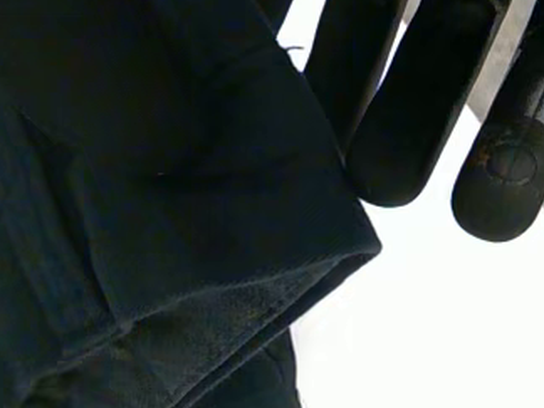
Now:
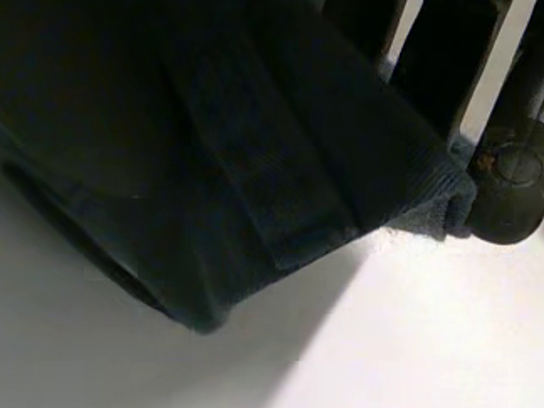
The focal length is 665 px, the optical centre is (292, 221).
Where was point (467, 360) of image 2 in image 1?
out of view
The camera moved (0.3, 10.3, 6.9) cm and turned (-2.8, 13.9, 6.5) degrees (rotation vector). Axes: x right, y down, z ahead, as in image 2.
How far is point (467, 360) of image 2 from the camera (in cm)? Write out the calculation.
Match in image 1: out of view, so can't triangulate
Depth by eye ≈ 32.9 cm
